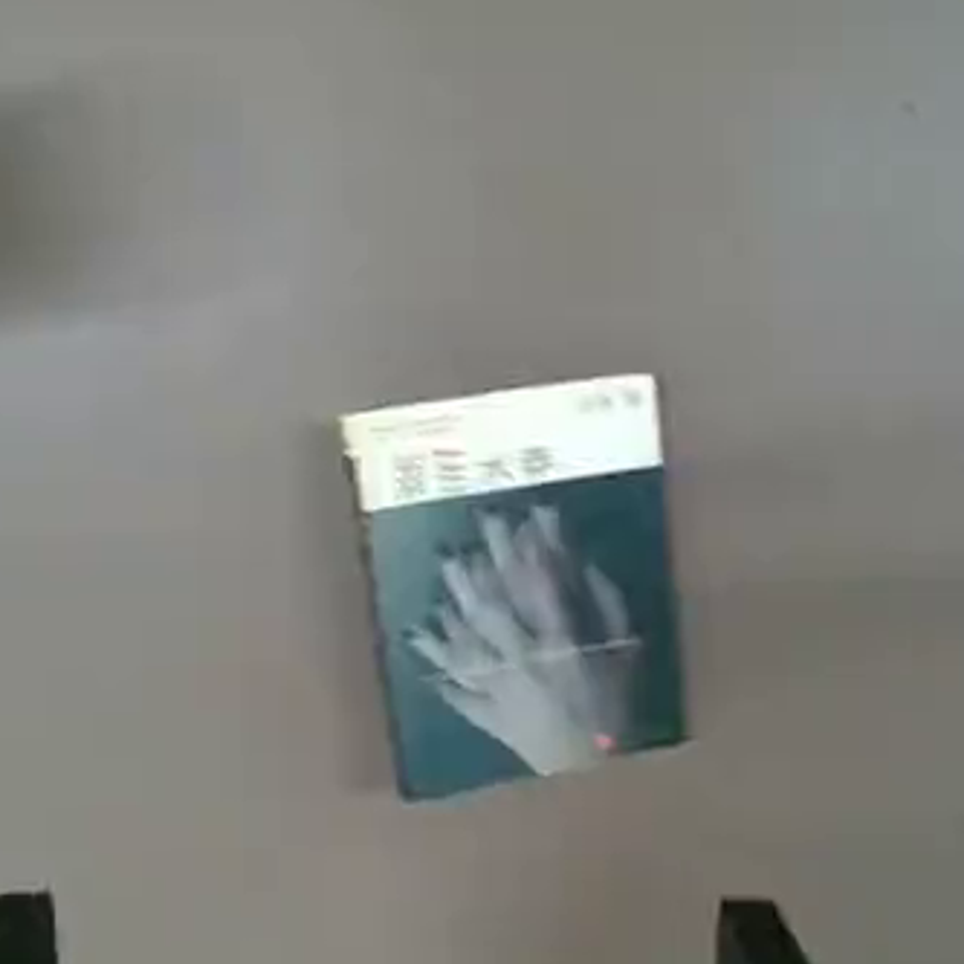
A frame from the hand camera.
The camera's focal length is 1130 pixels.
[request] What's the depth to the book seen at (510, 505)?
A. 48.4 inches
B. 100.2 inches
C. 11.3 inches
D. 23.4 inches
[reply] D.
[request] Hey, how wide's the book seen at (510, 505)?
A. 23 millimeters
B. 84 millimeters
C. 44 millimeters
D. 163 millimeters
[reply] D.
